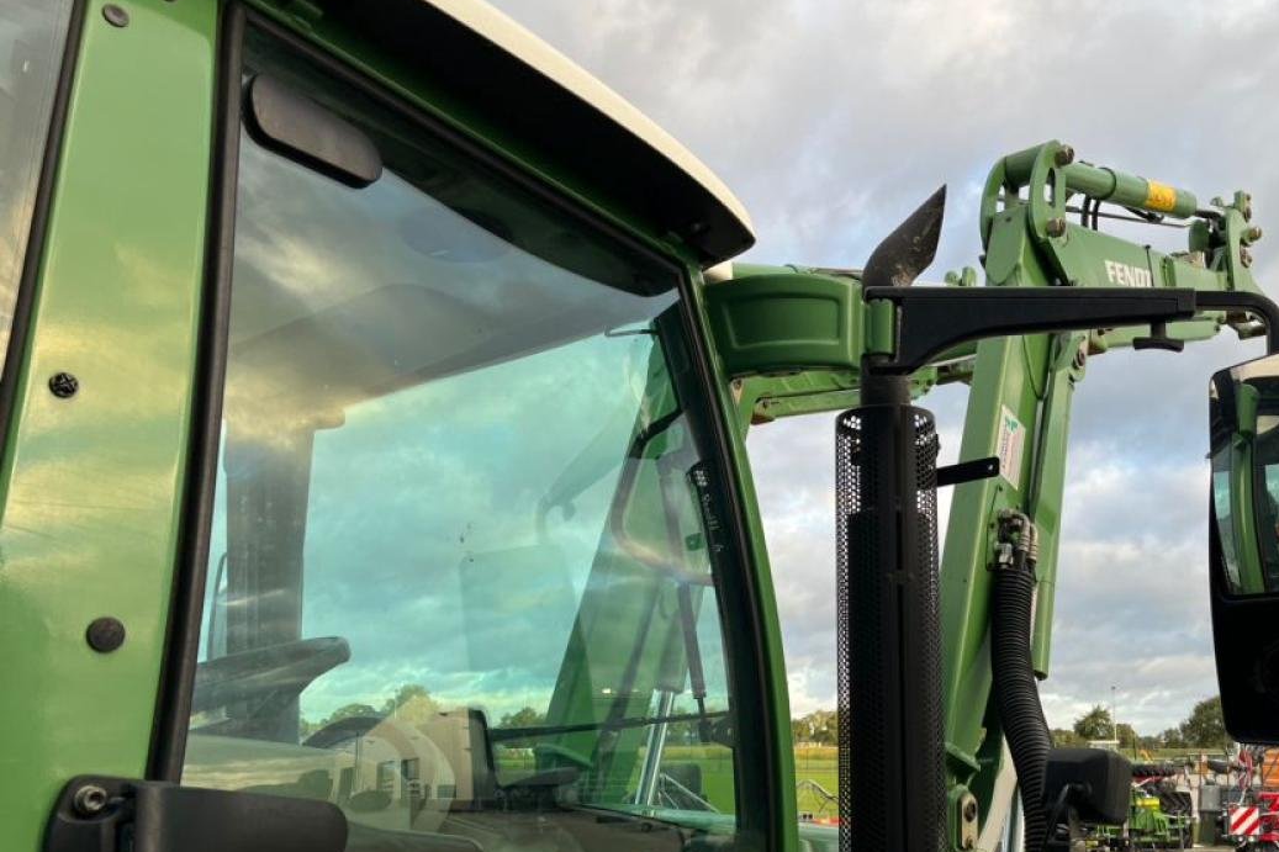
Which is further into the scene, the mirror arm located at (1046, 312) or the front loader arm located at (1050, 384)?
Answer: The front loader arm
